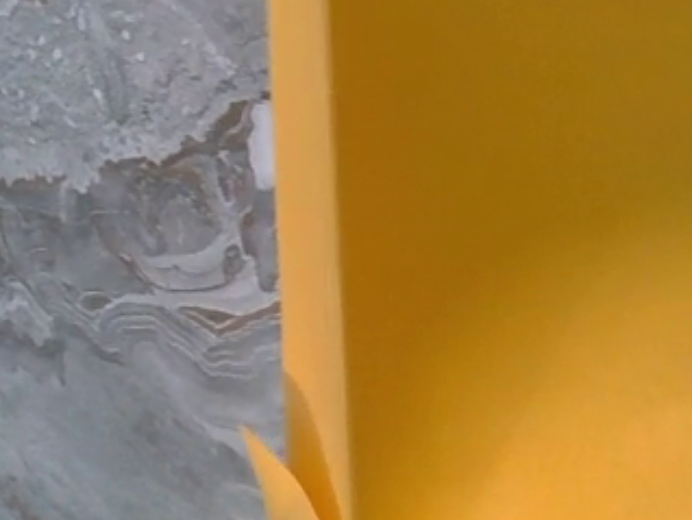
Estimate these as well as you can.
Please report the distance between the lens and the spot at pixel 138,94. ~20.5 centimeters
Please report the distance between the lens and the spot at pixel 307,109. ~15.5 centimeters
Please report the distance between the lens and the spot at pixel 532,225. ~13.2 centimeters
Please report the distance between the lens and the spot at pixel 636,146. ~12.2 centimeters
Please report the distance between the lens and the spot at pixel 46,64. ~22.9 centimeters
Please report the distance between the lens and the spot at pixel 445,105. ~13.5 centimeters
